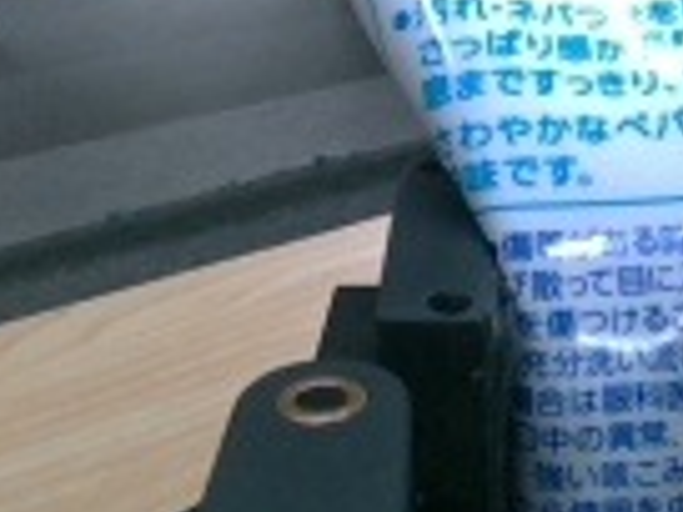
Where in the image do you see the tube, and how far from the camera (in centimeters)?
<600, 143>, 8.7 centimetres
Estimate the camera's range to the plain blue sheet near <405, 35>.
No plain blue sheet in view, so I can't say.
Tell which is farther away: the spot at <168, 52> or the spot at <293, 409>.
the spot at <168, 52>
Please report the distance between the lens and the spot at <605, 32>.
about 8.8 centimetres
